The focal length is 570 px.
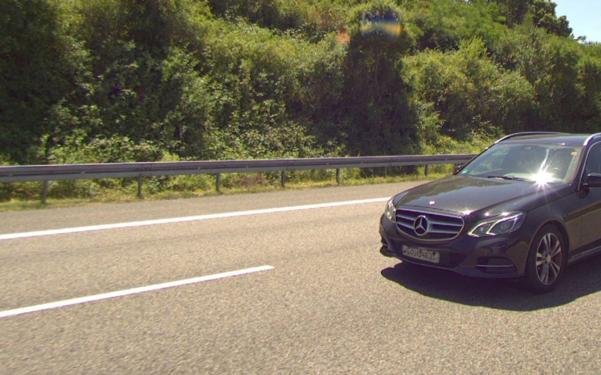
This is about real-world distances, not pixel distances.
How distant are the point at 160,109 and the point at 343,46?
24.7 feet

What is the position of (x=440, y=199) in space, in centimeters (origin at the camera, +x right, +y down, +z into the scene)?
(147, 12, 587)

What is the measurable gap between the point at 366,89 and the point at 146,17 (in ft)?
31.2

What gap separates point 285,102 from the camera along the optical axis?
22.2 metres

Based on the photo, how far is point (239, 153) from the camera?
17638 millimetres

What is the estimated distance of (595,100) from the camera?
109 feet

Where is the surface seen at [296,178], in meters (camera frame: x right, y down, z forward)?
(-0.11, -0.29, 17.90)

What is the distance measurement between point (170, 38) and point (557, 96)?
71.4 ft

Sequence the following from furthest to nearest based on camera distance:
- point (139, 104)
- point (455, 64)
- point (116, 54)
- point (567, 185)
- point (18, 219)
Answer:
point (455, 64), point (116, 54), point (139, 104), point (18, 219), point (567, 185)

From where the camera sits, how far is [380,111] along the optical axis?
2324 cm

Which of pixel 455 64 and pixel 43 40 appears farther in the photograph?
pixel 455 64

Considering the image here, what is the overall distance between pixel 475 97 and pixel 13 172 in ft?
73.1

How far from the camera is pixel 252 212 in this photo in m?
10.5

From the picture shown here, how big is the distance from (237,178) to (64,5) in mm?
7951

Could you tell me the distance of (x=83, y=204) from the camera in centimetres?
1199

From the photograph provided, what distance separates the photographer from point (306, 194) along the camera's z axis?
1325 centimetres

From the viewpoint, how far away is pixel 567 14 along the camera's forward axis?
206 ft

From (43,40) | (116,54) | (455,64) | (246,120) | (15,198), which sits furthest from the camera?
(455,64)

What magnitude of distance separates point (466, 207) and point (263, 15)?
74.9 feet

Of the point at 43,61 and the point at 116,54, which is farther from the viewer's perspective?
the point at 116,54

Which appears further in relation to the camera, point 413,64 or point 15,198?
point 413,64

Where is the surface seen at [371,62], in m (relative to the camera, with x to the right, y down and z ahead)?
(2.95, -4.97, 23.03)

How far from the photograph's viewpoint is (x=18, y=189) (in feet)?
44.6
